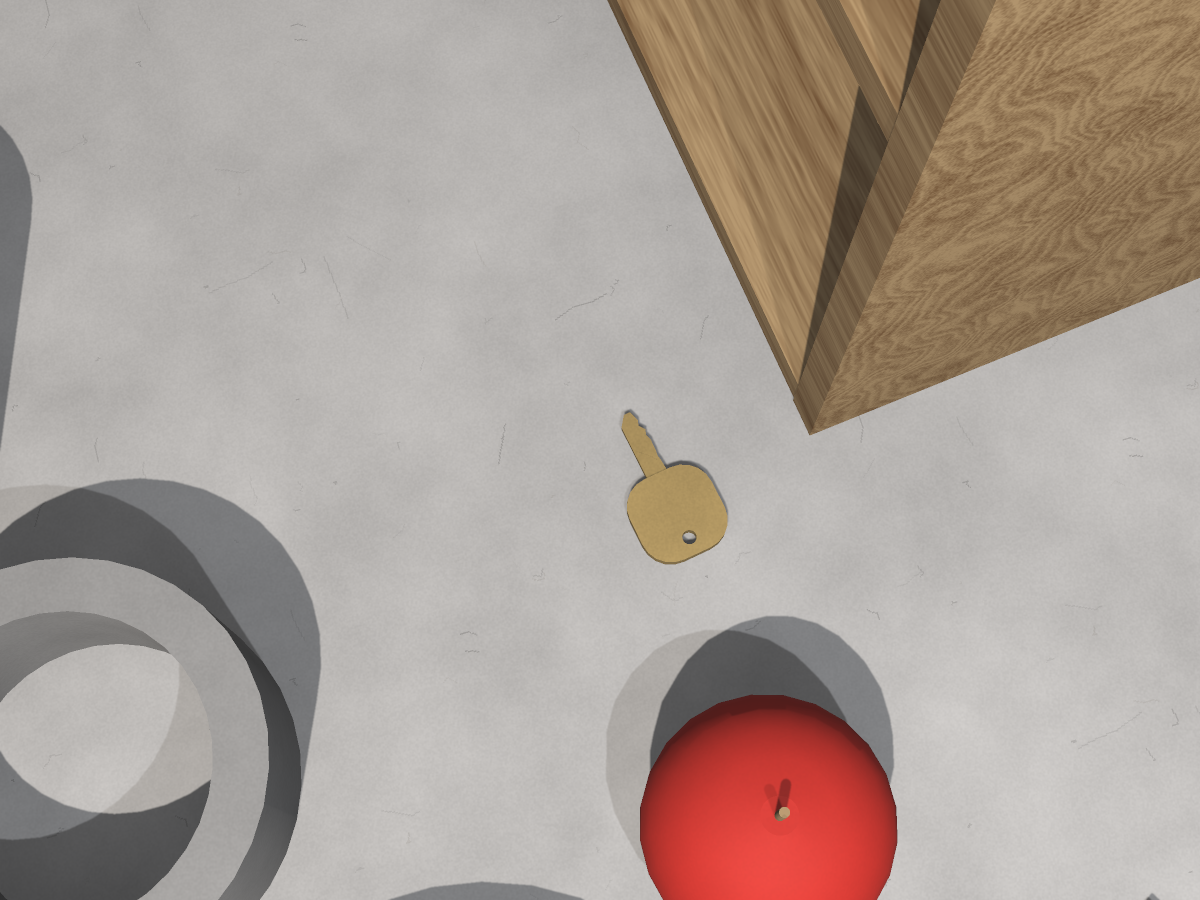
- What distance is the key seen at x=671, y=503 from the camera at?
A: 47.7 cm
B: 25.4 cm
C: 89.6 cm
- A
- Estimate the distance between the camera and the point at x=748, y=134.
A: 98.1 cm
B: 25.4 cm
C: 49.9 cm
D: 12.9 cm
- C
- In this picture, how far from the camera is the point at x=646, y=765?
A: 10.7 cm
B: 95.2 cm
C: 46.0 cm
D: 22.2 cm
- C
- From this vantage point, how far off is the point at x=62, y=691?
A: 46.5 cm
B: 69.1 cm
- A
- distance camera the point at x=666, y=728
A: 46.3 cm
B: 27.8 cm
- A
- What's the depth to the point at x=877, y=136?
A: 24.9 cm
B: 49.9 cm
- B
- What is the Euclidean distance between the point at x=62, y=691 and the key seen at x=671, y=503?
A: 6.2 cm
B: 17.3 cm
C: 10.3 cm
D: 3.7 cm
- B
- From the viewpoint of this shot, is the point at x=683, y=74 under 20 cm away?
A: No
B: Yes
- A
